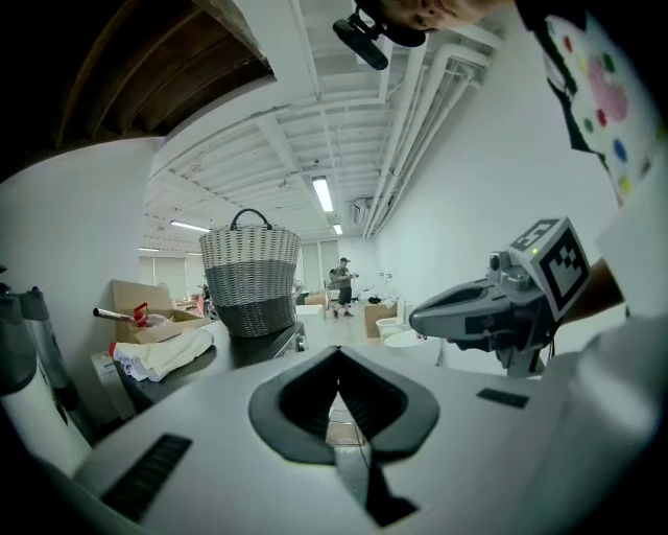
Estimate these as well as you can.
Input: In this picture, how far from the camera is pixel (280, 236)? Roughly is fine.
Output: Around 59 cm.
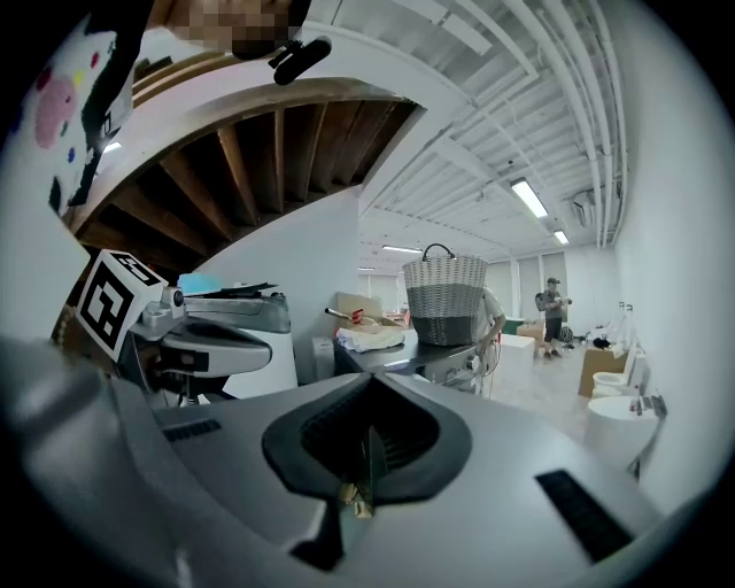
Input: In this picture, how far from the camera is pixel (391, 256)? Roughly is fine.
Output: Around 518 cm.
